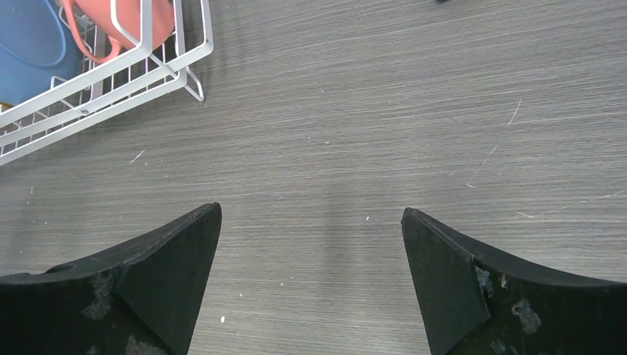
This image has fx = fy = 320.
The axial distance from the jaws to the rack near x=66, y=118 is 21.4 centimeters.
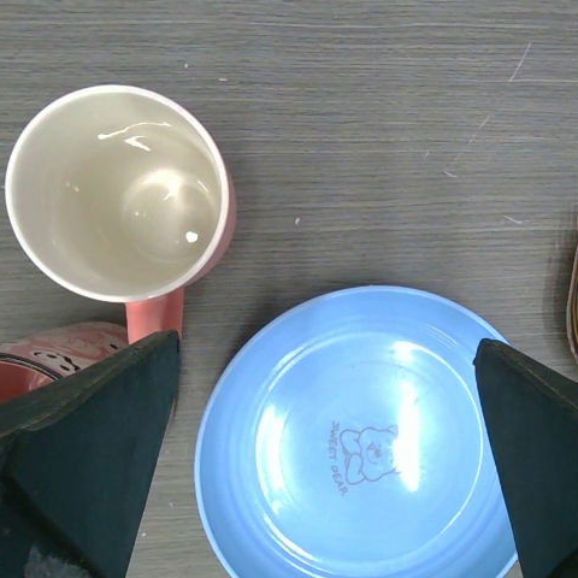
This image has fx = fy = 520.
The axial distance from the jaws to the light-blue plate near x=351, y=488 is 2.4 centimeters.
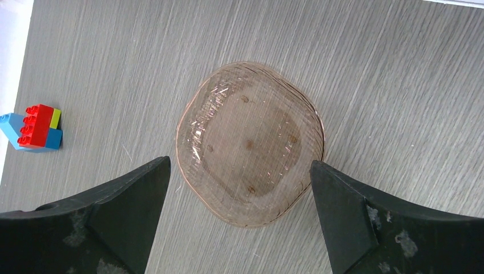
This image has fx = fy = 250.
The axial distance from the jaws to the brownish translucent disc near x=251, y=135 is 7.7 centimeters.
